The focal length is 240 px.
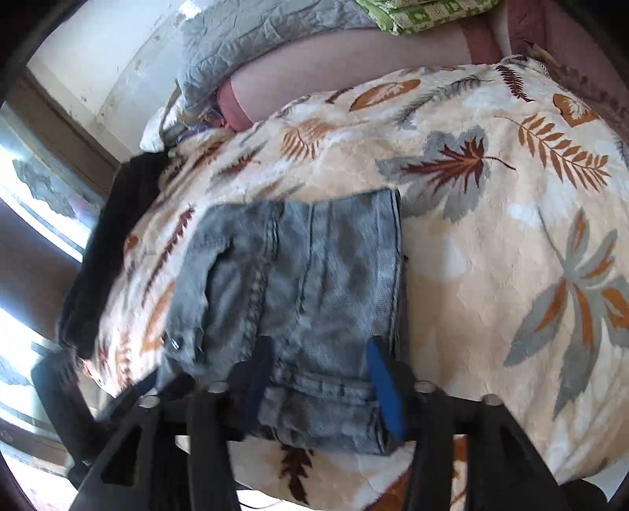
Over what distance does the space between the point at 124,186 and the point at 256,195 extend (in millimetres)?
551

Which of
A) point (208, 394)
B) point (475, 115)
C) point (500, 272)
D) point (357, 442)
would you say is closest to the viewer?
point (208, 394)

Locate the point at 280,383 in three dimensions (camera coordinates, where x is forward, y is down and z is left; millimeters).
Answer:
(134, 64, 23)

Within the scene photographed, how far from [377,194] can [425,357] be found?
0.404 feet

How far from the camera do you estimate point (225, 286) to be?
181 millimetres

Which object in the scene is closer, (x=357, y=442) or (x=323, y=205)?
(x=357, y=442)

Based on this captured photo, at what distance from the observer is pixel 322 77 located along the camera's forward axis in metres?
0.441

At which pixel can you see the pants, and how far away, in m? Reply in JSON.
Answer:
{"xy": [307, 275], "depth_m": 0.170}

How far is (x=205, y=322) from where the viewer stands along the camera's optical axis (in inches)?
6.85

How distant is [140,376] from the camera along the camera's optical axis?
258mm

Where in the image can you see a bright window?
(55, 221)

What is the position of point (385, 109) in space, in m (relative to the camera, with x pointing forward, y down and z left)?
(0.300, -0.261, -0.104)

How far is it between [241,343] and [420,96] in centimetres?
42.4

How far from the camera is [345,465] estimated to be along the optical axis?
0.421ft

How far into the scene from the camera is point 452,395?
4.76 inches

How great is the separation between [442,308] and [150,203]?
0.769 meters

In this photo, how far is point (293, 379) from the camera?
0.134 meters

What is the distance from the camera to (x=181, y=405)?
0.227ft

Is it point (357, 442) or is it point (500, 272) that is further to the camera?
point (500, 272)
